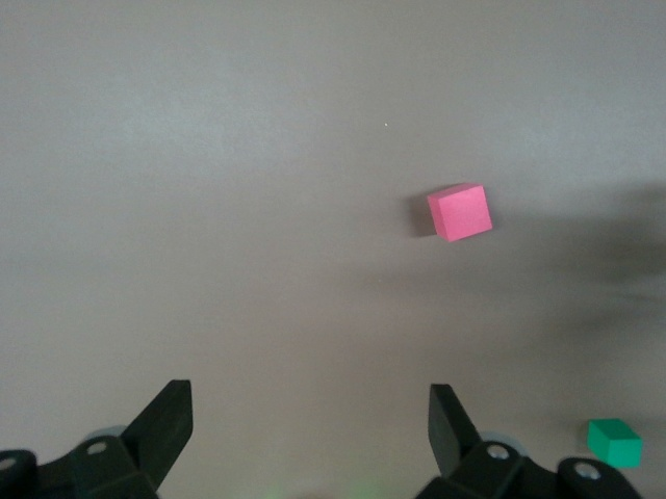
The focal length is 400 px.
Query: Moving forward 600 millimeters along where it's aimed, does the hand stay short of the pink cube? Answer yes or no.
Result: No
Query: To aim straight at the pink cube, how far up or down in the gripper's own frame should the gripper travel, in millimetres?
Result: up 91
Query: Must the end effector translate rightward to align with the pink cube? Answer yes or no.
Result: Yes
